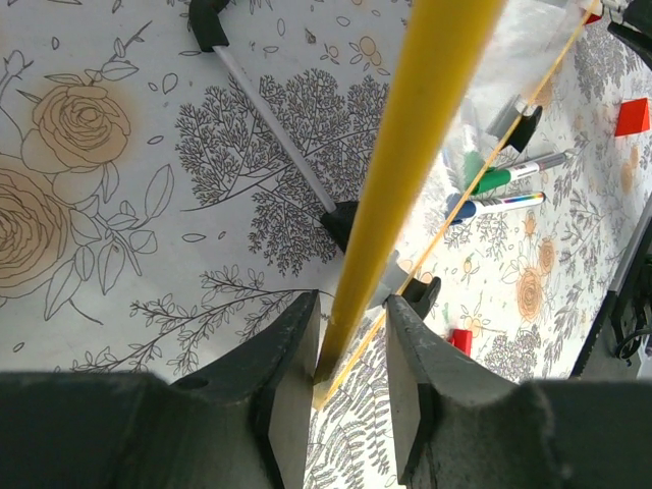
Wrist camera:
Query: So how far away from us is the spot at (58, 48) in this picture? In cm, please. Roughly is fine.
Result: Approx. 14 centimetres.
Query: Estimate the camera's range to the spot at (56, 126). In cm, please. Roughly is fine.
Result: Approx. 14 centimetres.
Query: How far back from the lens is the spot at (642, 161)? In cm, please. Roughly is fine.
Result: Approx. 51 centimetres.
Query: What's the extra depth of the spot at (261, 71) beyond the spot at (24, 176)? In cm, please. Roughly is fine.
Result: Approx. 5 centimetres.
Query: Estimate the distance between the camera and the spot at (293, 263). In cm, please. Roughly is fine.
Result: Approx. 20 centimetres.
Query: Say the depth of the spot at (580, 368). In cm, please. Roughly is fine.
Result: Approx. 39 centimetres.
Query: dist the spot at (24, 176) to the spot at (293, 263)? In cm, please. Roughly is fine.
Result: Approx. 10 centimetres.
